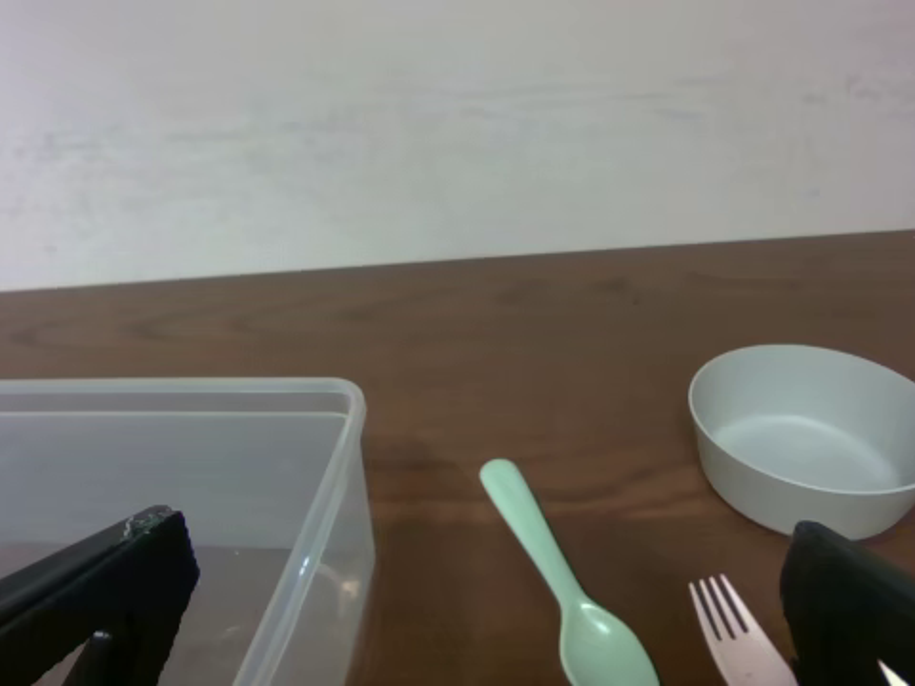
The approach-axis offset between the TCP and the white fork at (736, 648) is 4.1 inches.
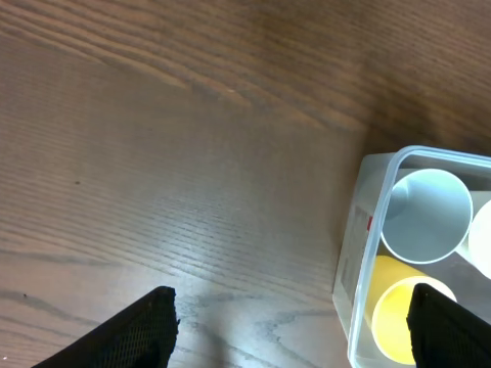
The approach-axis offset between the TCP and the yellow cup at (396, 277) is 5.6 inches.
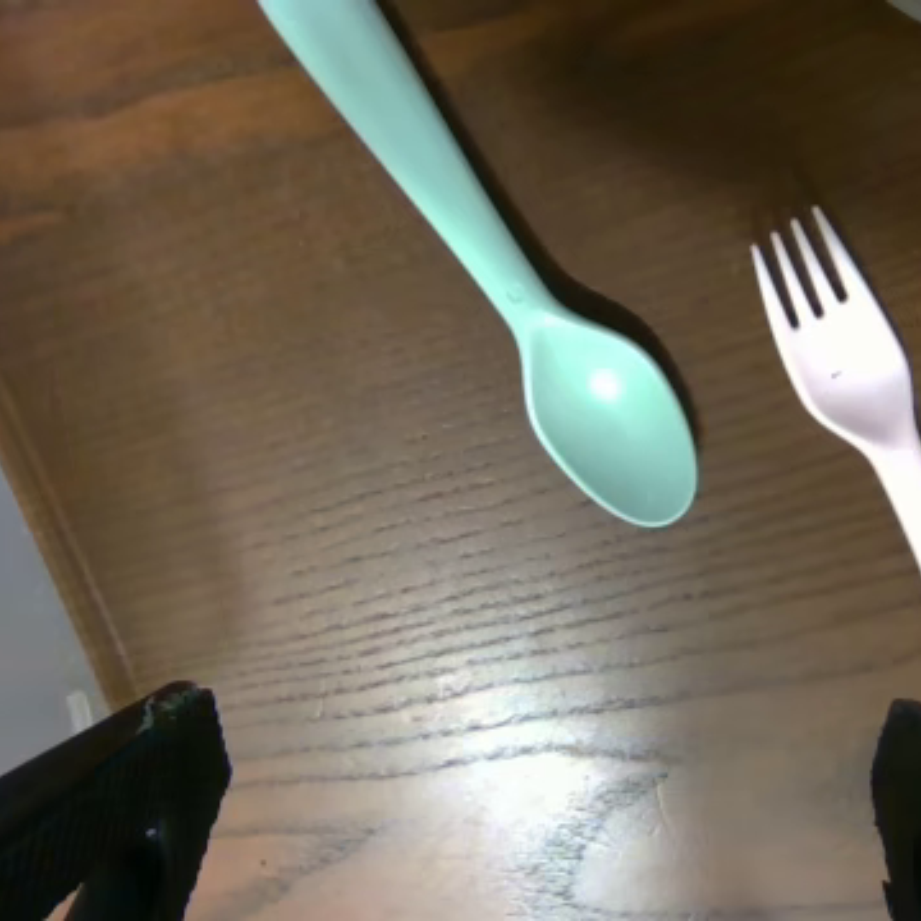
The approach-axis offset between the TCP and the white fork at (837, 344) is 4.6 inches.
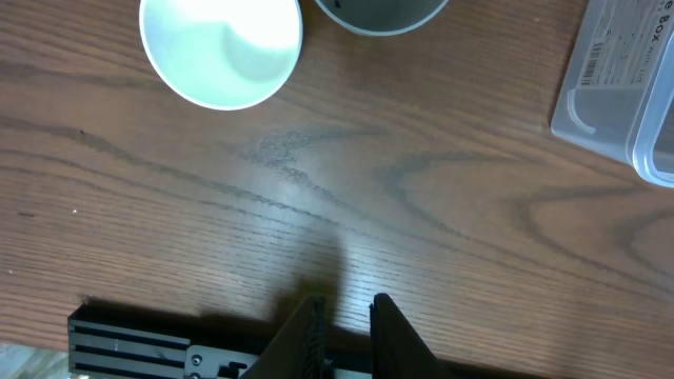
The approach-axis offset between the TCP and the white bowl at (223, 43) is 7.0 inches.
